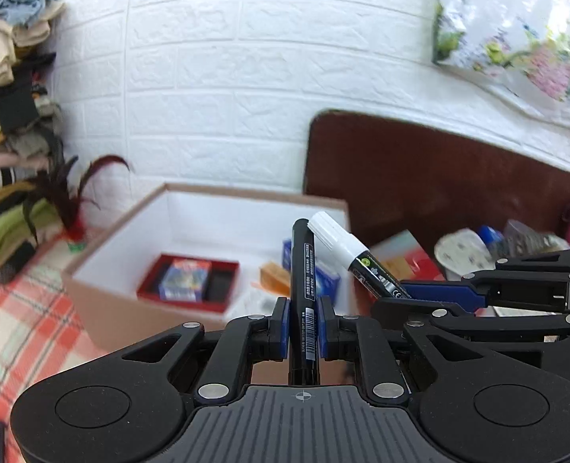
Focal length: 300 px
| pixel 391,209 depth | 0.449 metres |
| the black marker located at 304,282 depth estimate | 0.145 metres |
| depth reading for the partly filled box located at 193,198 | 0.471 metres |
